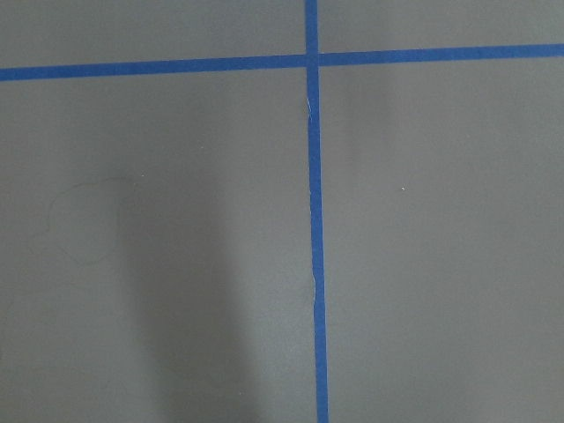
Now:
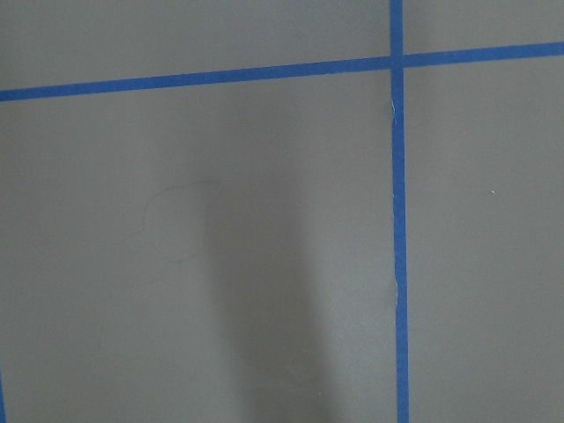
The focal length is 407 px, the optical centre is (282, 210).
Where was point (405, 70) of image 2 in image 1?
[320, 68]
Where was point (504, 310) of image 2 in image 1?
[415, 302]
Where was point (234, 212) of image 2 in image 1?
[149, 210]
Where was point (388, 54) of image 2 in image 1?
[303, 52]
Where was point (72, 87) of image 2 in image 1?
out of view
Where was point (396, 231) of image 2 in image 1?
[313, 228]
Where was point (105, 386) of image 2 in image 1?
[9, 399]
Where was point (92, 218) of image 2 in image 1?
out of view
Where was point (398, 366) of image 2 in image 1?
[317, 361]
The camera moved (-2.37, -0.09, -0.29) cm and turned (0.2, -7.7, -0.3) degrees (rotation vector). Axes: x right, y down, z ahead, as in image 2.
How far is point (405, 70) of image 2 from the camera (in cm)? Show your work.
Same point in image 1: (320, 68)
Lens distortion: small
With the camera's turn undone = (320, 68) rotated by (-0.2, 7.7, 0.3) degrees = (377, 67)
Disparity in x = 377 - 405 = -28 px
Pixels from centre = 377 - 282 = 95 px
Depth = (focal length × move right - pixels from centre × move ahead) / disparity = (407 × (-2.37) - 95 × (-0.29)) / (-28) = (-964.59 - (-27.55)) / (-28) = -937.04 / (-28) = 33.5 cm
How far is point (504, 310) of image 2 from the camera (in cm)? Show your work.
Same point in image 1: (415, 302)
Lens distortion: small
With the camera's turn undone = (415, 302) rotated by (-0.2, 7.7, 0.3) degrees = (478, 310)
Disparity in x = 478 - 504 = -26 px
Pixels from centre = 478 - 282 = 196 px
Depth = (focal length × move right - pixels from centre × move ahead) / disparity = (407 × (-2.37) - 196 × (-0.29)) / (-26) = (-964.59 - (-56.84)) / (-26) = -907.75 / (-26) = 34.9 cm
